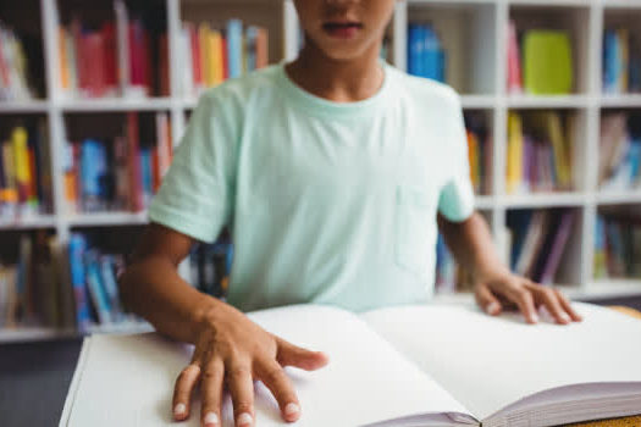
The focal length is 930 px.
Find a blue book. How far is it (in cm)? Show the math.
Position in the image: (78, 279)
Edge pixels: (75, 233), (83, 331)
Span in pixels = sqrt((83 - 75)^2 + (331 - 233)^2) = 98 px
True span: about 25.8 cm
Depth = focal length * true span / span in pixels = 930 * 25.8 / 98 = 244.8 cm
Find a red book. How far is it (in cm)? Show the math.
Position in the image: (134, 164)
Edge pixels: (131, 112), (137, 211)
Span in pixels = sqrt((137 - 131)^2 + (211 - 112)^2) = 99 px
True span: about 26.4 cm
Depth = focal length * true span / span in pixels = 930 * 26.4 / 99 = 248.0 cm
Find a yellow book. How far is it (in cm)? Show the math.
Position in the image: (514, 153)
Edge pixels: (513, 192), (515, 112)
Span in pixels = sqrt((515 - 513)^2 + (192 - 112)^2) = 80 px
True span: about 22.8 cm
Depth = focal length * true span / span in pixels = 930 * 22.8 / 80 = 265.1 cm
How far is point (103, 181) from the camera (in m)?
2.496
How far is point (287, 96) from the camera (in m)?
1.534
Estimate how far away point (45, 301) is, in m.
2.501
